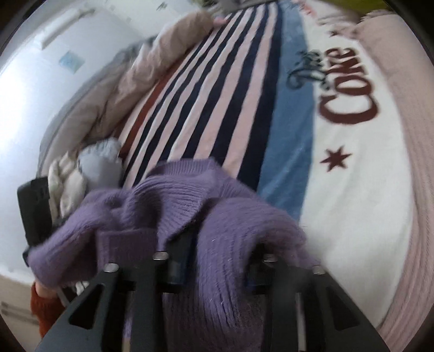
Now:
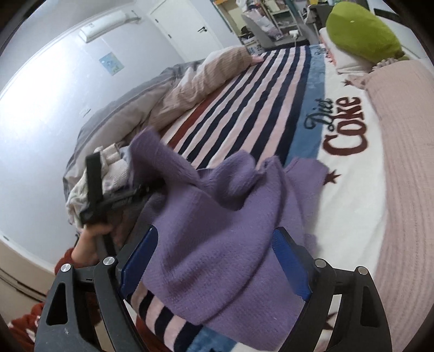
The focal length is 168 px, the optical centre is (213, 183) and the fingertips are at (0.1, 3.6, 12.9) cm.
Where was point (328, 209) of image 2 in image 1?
[340, 207]
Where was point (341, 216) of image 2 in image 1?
[357, 219]
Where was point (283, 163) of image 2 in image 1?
[265, 142]
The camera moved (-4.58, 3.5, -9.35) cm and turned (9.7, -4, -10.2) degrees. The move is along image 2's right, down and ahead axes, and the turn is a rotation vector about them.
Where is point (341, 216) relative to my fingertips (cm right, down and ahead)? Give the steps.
Same point in image 1: (357, 219)
Lens distortion: too large to triangulate
Estimated depth ≈ 20.1 cm
Right of the camera ≈ 20.1 cm
Down from the camera ≈ 5.1 cm
From the fingertips = (right, down, depth) − fingertips = (20.1, 5.1, 20.1) − (0.1, 3.6, 12.9) = (20.0, 1.5, 7.2) cm
Would closing now pinch that exact spot? no
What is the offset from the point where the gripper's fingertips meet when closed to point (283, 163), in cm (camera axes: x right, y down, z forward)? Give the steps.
Same point in image 1: (265, 142)
Lens distortion: small
With the camera's turn undone = (265, 142) rotated by (-9.7, 4, 10.2) degrees = (281, 181)
Shift in y = 181 − 163 = 18 px
Pixels from centre = 181 − 183 = -2 px
Depth = (focal length × move down − pixels from centre × move ahead) / shift = (168 × 3.5 − (-2) × (-9.35)) / 18 = (588 − 18.7) / 18 = 569.3 / 18 = 31.6 cm
Right of the camera ≈ 14.2 cm
Down from the camera ≈ -4.0 cm
From the fingertips = (right, down, depth) − fingertips = (14.2, -4.0, 31.6) − (0.1, 3.6, 12.9) = (14.1, -7.6, 18.7) cm
Would closing now pinch that exact spot? no
